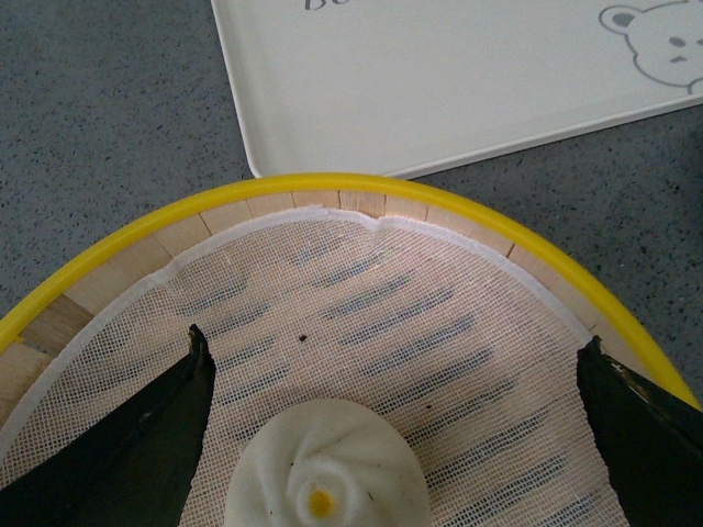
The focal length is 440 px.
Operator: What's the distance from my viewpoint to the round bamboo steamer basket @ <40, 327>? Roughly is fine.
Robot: The depth is 14 cm.
